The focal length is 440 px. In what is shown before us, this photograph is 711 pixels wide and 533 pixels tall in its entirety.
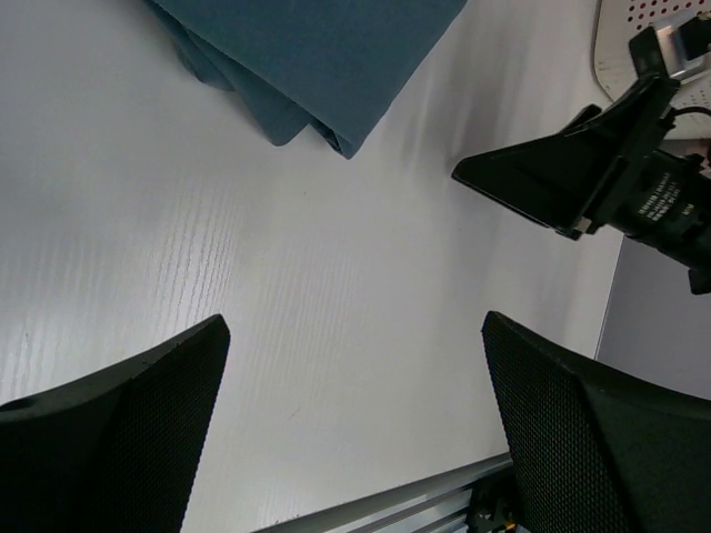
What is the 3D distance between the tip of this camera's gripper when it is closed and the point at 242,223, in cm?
12.4

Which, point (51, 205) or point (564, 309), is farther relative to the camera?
point (564, 309)

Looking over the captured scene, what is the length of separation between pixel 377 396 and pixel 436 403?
85 mm

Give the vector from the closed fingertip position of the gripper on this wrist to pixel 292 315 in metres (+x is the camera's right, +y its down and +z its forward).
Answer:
(-0.040, 0.012, 0.131)

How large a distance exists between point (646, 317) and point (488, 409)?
0.447 metres

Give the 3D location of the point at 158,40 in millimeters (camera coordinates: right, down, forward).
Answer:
(-94, -109, 201)

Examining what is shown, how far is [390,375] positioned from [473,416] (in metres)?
0.159

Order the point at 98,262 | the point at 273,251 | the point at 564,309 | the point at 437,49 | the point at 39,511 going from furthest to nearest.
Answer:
the point at 564,309 → the point at 437,49 → the point at 273,251 → the point at 98,262 → the point at 39,511

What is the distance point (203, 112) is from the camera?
22.1cm

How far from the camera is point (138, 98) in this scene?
0.200 m

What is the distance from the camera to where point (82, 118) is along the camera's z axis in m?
0.188

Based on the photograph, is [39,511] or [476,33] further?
[476,33]

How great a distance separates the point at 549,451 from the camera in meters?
0.097

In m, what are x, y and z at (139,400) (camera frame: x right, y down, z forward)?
(-0.045, 0.027, 0.088)

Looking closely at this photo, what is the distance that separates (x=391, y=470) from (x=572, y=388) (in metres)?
0.333

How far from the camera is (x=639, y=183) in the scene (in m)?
0.256

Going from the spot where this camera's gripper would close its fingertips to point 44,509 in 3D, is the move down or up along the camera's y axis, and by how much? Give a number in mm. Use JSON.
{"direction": "down", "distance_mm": 18}

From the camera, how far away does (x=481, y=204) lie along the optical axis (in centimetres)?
39.7

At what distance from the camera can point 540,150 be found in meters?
0.263

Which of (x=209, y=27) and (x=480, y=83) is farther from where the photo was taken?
(x=480, y=83)

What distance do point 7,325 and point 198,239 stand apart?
0.297 ft

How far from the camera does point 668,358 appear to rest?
0.710 m

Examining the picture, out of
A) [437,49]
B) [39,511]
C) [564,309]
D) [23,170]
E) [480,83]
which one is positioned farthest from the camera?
[564,309]

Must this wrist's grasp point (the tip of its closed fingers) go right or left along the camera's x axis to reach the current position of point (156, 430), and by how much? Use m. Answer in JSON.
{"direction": "left", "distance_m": 0.043}

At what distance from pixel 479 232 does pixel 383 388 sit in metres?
0.170

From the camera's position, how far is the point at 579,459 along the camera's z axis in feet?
0.275

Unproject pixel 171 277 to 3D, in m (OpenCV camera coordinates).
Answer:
(-0.098, 0.003, 0.225)
